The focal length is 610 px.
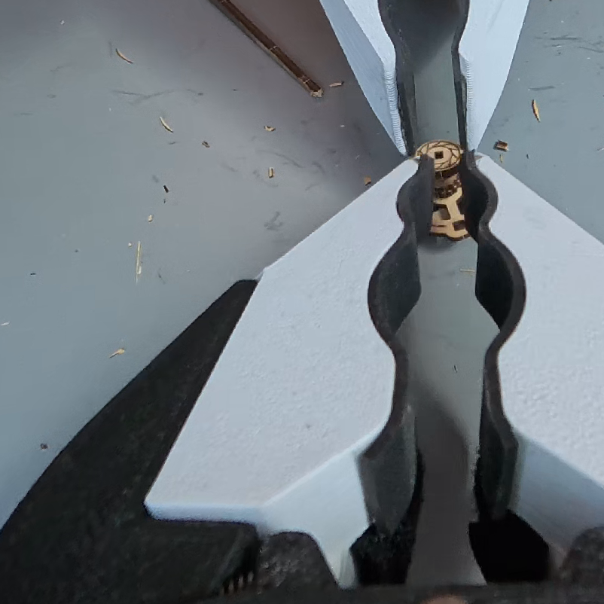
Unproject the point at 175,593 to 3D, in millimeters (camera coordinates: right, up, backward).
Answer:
(-10, -26, -66)

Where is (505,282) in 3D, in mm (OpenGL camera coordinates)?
(33, 3, -93)

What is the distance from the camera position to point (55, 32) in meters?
0.23

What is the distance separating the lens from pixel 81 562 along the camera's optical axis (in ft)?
0.23

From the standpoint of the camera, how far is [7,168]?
0.691 ft

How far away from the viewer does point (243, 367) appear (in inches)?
3.41

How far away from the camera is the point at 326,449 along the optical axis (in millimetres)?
74

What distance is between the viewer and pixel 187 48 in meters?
0.21

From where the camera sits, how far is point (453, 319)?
0.16 m

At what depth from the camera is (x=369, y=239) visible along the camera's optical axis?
10.4 centimetres

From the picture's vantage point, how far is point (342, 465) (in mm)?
72

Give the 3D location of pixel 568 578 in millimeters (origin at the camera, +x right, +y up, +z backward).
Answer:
(26, -26, -57)
